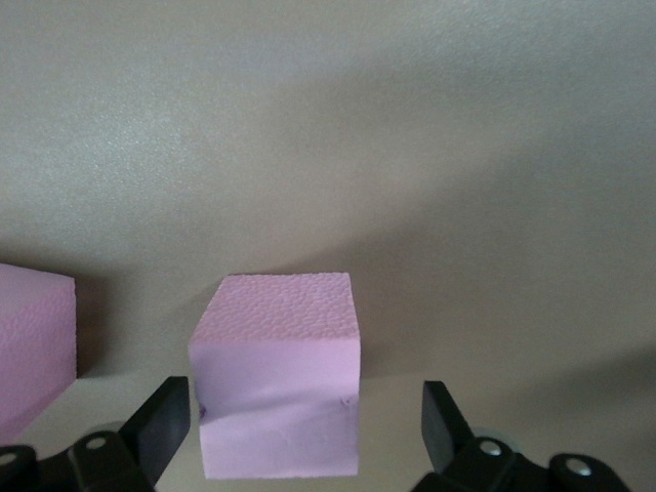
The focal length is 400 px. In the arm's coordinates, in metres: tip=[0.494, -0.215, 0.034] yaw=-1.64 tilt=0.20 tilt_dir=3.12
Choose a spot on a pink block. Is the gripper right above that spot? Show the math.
Pink block: pixel (276, 377)
Spot straight below the gripper: (306, 400)
Gap right in the picture: about -0.009 m
Gap up in the picture: about 0.024 m
Picture right, in the arm's axes = (cos(yaw), sin(yaw)) = (cos(-1.64), sin(-1.64)) = (-0.069, -0.998)
Picture up, in the arm's axes = (-sin(yaw), cos(yaw)) = (0.998, -0.069)
Move = gap right * picture right + gap up * picture up = -0.009 * (-0.069, -0.998) + 0.024 * (0.998, -0.069) = (0.025, 0.007) m
Target = tip + move = (0.494, -0.215) + (0.025, 0.007) = (0.519, -0.208) m
Distance to move = sqrt(0.025^2 + 0.007^2) = 0.026 m
Lined up (within 0.02 m)? 0.026 >= 0.02, so no
